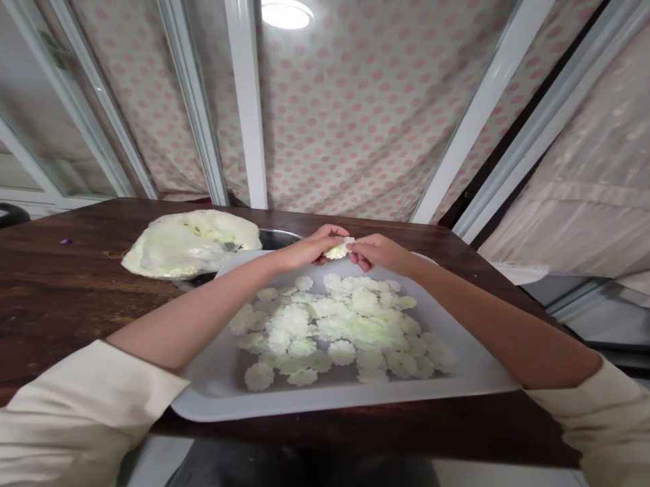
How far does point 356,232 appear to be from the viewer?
673mm

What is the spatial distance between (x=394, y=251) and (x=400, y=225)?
1.715 ft

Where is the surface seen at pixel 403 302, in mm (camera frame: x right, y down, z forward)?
(138, 139, 372)

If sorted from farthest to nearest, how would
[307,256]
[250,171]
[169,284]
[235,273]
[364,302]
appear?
[250,171] > [169,284] > [364,302] > [307,256] > [235,273]

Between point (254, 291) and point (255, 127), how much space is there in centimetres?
62.7

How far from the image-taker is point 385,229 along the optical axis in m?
0.706

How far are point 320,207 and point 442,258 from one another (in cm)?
49.7

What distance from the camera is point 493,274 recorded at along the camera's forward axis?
0.504 m

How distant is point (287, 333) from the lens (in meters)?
0.287

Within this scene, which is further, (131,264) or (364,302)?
(131,264)

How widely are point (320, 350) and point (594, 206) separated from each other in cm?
99.3

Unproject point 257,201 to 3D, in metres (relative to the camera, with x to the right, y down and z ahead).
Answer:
(-0.238, -0.197, 0.754)

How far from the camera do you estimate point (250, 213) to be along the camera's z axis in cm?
80.6

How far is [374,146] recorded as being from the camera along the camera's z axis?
2.187ft

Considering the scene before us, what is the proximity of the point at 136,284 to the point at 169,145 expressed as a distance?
0.622 metres

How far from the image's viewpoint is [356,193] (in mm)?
779

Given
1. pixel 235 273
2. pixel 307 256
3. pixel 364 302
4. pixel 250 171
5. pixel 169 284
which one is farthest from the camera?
pixel 250 171

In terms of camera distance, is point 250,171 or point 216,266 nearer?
point 216,266

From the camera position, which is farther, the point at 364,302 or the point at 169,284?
the point at 169,284

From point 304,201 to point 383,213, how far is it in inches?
12.54

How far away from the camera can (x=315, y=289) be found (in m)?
0.391

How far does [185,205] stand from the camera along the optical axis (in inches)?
32.10

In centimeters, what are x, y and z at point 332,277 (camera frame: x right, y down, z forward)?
(1.4, 8.4, 40.0)
